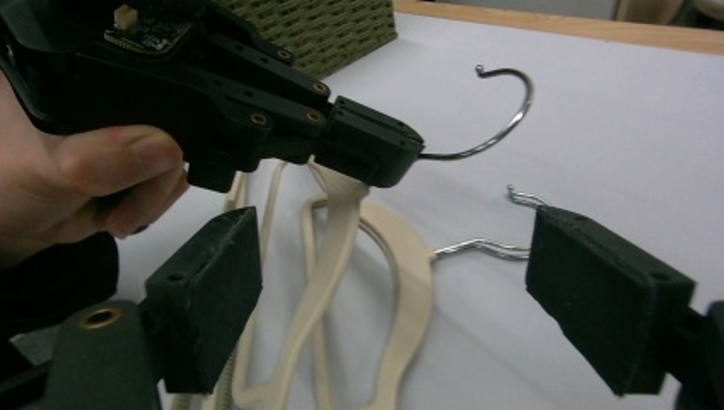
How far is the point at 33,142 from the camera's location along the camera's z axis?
0.115 m

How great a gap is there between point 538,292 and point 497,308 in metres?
0.096

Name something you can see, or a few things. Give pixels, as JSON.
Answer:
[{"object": "cream hanger", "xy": [342, 224]}]

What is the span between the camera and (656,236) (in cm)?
19.9

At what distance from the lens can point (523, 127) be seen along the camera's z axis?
289mm

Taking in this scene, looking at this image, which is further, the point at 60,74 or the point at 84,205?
the point at 84,205

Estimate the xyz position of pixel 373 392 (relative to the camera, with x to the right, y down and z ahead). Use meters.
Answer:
(0.006, 0.087, 0.172)

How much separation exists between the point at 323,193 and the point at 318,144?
0.139 metres

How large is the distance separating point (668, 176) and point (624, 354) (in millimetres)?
212

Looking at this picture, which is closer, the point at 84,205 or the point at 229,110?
the point at 229,110

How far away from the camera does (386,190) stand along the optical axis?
27.1 centimetres

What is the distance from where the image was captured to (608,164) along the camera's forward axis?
0.797ft

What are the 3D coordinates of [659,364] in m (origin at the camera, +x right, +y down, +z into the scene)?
(0.056, 0.030, 0.069)

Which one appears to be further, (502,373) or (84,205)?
(502,373)

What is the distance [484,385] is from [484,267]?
0.064m

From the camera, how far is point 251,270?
0.093 m

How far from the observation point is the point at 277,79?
0.485 ft

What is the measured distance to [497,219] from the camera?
231mm
